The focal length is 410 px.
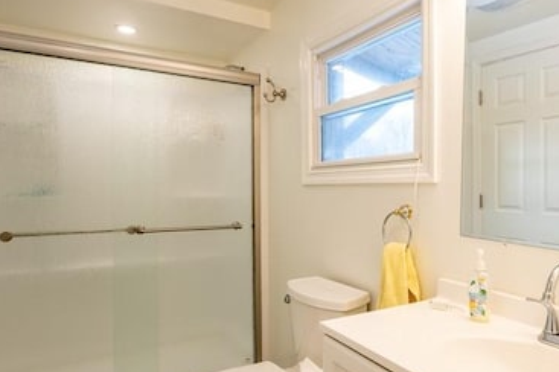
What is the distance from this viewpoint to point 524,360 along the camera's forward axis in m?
0.89

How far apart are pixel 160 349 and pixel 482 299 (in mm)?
1900

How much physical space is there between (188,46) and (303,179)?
4.55ft

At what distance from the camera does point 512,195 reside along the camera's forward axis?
109 cm

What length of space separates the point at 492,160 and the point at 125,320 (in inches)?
79.8

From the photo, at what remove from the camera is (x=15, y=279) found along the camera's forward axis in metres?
2.08

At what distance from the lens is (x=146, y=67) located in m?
2.34

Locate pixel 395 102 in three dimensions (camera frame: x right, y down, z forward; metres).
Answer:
(0.46, -0.33, 1.58)

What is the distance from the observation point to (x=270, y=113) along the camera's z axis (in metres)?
2.51

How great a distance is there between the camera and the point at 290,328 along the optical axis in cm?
223

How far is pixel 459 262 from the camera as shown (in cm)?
122

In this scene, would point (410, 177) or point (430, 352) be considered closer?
point (430, 352)

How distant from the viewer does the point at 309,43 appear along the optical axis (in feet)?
6.69

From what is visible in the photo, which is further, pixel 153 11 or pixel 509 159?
pixel 153 11

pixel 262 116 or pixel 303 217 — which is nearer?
pixel 303 217

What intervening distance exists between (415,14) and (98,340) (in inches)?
85.6

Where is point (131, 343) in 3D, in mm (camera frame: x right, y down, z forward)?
(-780, 860, 2323)

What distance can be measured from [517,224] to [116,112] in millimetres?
1999

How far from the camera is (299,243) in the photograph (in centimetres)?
216

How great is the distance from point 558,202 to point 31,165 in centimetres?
221

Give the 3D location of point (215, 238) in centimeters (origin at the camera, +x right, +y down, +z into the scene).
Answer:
(-36, 32, 251)

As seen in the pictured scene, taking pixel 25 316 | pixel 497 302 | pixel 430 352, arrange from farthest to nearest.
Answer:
1. pixel 25 316
2. pixel 497 302
3. pixel 430 352

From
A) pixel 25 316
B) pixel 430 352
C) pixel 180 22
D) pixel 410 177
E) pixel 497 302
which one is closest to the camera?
pixel 430 352
